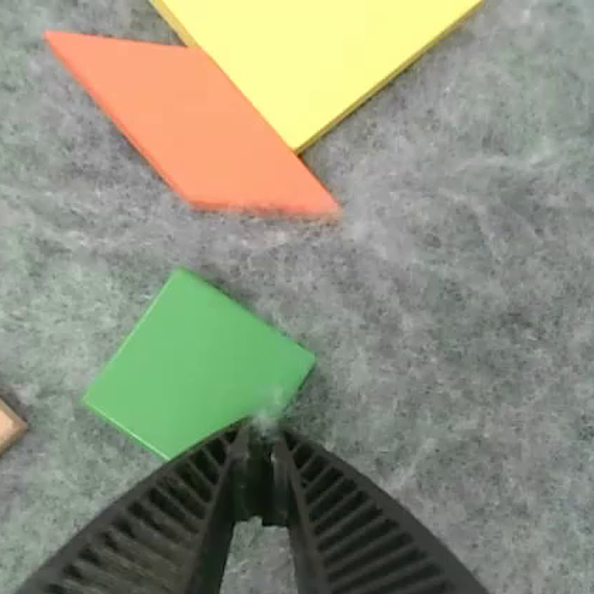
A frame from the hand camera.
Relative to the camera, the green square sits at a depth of 13 cm.
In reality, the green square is 3 cm wide.
